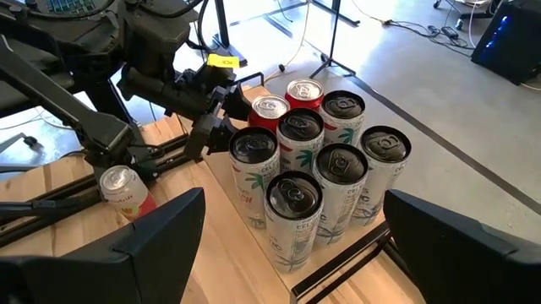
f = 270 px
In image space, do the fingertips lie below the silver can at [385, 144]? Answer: yes
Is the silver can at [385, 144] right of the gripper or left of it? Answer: right
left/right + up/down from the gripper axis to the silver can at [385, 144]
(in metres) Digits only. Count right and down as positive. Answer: (0.109, 0.042)
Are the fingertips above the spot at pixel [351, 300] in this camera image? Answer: yes
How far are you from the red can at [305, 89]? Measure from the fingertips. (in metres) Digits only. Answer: 0.325
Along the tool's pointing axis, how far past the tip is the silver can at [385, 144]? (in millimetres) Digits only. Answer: 187
